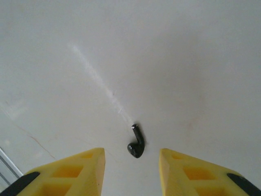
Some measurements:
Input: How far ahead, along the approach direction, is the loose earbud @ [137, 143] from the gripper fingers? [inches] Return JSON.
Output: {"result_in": 2.0}
